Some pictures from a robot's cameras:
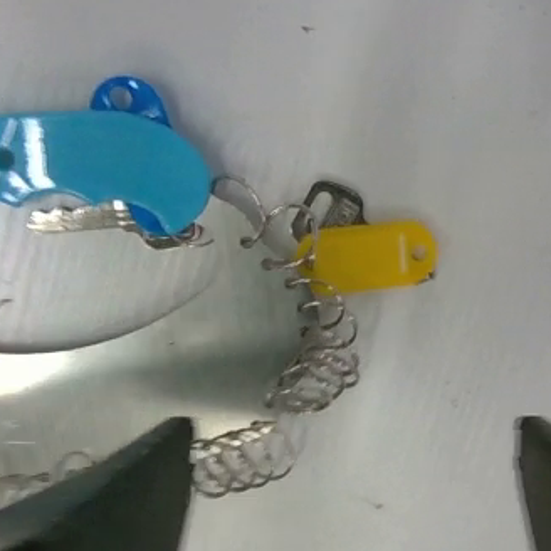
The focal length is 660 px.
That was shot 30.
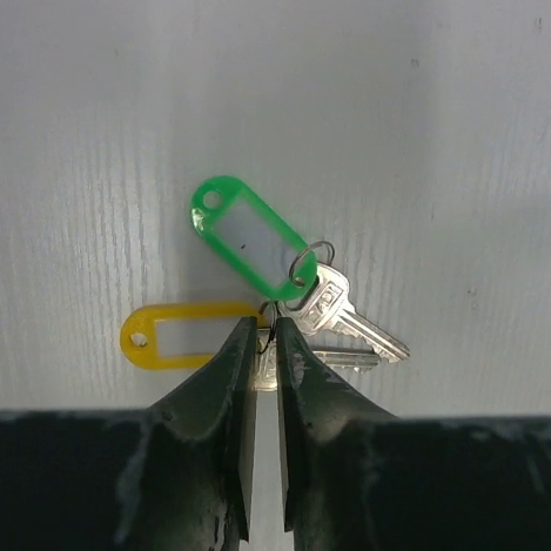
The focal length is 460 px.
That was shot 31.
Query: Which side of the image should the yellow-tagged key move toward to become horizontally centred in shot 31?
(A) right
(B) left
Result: (A) right
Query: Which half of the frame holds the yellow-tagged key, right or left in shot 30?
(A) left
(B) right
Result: (B) right
